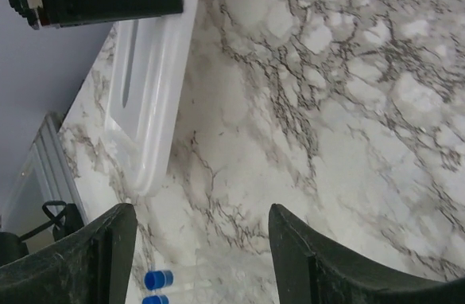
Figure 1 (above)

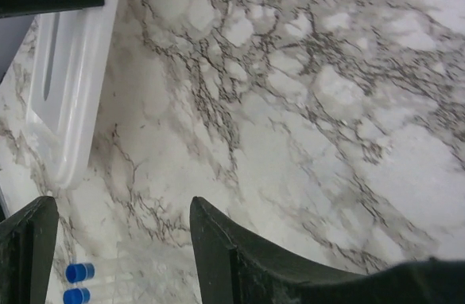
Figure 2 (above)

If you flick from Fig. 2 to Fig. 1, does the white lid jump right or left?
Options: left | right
right
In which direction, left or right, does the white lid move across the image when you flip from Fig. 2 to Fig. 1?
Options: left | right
right
